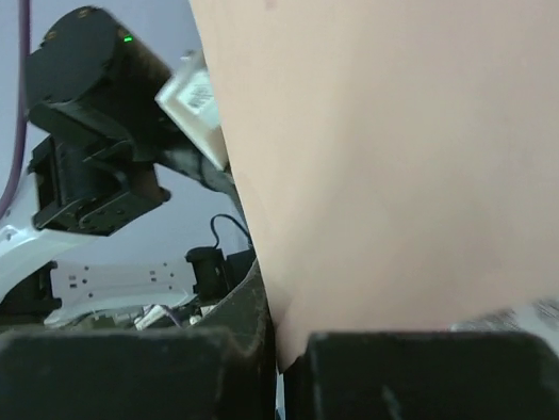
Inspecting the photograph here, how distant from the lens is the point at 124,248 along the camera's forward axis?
942 mm

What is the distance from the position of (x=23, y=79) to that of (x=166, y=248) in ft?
2.59

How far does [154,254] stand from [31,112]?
79.3cm

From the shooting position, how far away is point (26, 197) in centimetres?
30.7

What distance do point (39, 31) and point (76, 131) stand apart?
0.59 metres

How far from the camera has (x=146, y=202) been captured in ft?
0.96

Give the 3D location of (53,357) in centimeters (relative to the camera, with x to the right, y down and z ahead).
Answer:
(-1.8, 1.2, 3.3)

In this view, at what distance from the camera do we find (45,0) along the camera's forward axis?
0.67 meters

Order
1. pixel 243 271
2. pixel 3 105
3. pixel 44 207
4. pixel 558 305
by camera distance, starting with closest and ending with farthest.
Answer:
pixel 558 305
pixel 44 207
pixel 243 271
pixel 3 105

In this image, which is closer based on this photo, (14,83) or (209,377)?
(209,377)

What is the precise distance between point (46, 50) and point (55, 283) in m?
0.34

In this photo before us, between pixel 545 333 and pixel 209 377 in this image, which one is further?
pixel 545 333

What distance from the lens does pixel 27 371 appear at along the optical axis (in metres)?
0.03

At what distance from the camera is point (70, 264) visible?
504 millimetres

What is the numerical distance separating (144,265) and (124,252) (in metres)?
0.40

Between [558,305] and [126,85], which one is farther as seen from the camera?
[126,85]

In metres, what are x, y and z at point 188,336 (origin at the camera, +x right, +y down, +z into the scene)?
(-0.007, 0.010, 0.034)

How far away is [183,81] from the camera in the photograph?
17.3cm

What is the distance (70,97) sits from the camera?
204 millimetres

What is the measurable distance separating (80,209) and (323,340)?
0.29 m

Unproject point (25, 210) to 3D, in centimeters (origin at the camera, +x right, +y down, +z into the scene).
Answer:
(-18.6, 0.0, 30.6)

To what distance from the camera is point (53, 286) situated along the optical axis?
47.5cm

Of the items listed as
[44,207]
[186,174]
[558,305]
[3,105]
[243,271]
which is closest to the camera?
[558,305]
